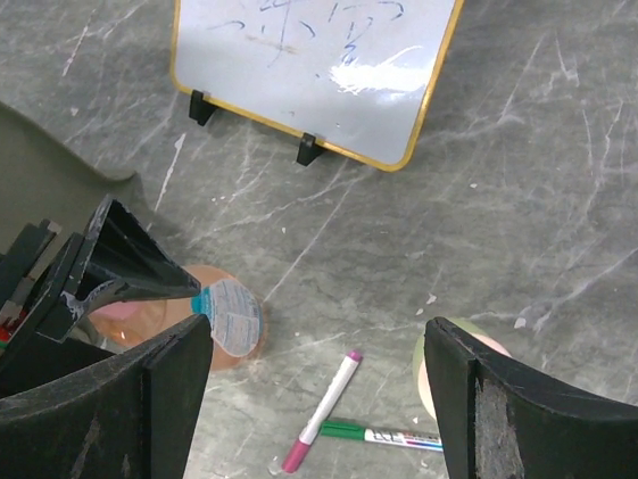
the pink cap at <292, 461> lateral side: Left
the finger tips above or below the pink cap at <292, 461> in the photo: Above
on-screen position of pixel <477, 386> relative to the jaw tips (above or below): Below
